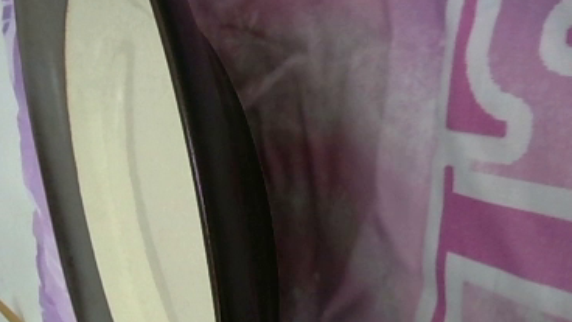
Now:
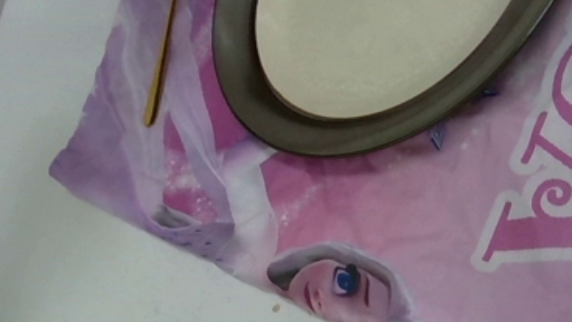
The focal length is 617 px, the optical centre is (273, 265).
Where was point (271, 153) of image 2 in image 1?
out of view
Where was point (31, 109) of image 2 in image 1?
[18, 277]
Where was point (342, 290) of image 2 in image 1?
out of view
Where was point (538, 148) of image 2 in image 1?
out of view
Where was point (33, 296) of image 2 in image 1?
out of view
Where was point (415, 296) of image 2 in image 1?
out of view
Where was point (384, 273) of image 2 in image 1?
out of view
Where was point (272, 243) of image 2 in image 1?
out of view
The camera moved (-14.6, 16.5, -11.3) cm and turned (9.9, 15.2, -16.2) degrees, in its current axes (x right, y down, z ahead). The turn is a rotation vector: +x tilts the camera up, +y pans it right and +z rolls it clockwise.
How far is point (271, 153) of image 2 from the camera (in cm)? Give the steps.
Same point in image 1: out of view, so can't triangulate
Depth ~ 36.0 cm
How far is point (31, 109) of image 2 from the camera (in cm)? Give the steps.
Same point in image 1: (18, 277)
Lens distortion: small
With the camera's turn undone = (18, 277) rotated by (-9.9, -15.2, 16.2) degrees = (-213, 284)
Parallax in x = -213 - 31 = -244 px
Pixels from centre = -213 - 273 = -486 px
Depth = (focal length * move right - pixels from centre * move ahead) / parallax = (617 * (-14.6) - (-486) * (-11.3)) / (-244) = (-9008.2 - 5491.8) / (-244) = -14500 / (-244) = 59.4 cm
